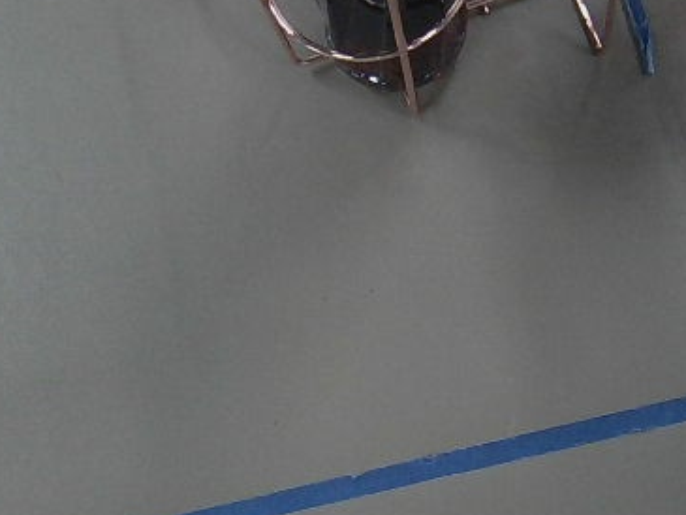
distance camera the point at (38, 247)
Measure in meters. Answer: 0.425 m
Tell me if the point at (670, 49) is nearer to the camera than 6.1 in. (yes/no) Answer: no
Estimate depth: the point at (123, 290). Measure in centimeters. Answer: 41.0 cm
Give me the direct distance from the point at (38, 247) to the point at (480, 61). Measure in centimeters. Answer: 22.3 cm
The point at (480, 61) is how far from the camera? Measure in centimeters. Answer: 40.5 cm
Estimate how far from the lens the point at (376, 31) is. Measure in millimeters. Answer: 352 mm
